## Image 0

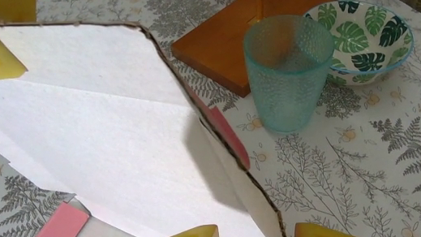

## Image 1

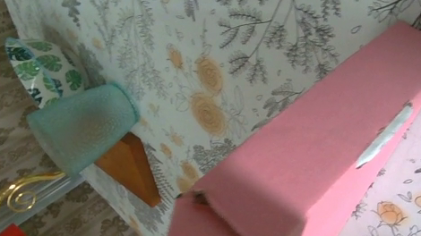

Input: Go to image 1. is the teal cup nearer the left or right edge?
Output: Left.
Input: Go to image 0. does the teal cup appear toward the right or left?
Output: Right.
